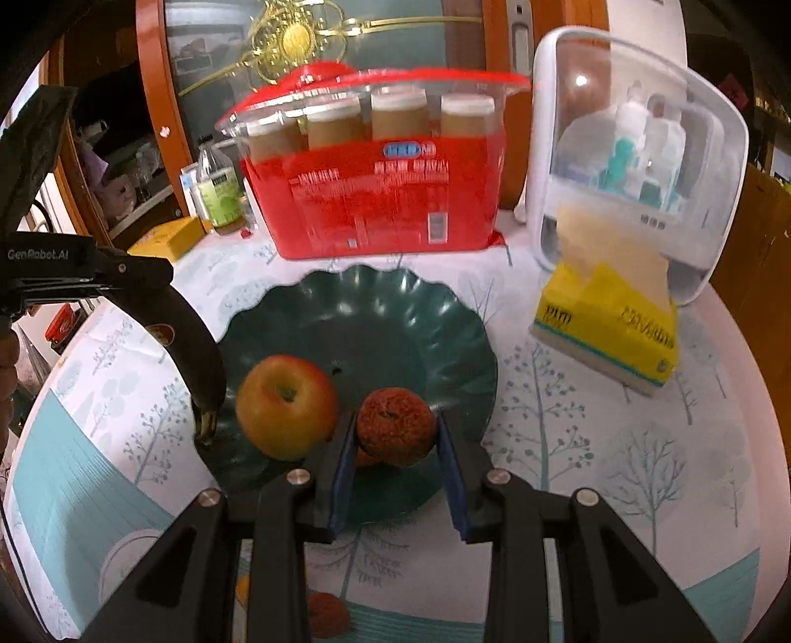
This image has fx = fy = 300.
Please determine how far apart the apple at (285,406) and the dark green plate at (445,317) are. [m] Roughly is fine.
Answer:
Around 0.15 m.
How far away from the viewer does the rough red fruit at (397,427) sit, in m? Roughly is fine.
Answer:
Around 0.10 m.
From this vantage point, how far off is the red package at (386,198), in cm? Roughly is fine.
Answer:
Around 29 cm.
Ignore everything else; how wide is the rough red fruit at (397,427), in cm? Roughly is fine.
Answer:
Around 3 cm.
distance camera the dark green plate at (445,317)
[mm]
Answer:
Around 254 mm.
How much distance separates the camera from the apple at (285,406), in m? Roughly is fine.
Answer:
Around 0.16 m.
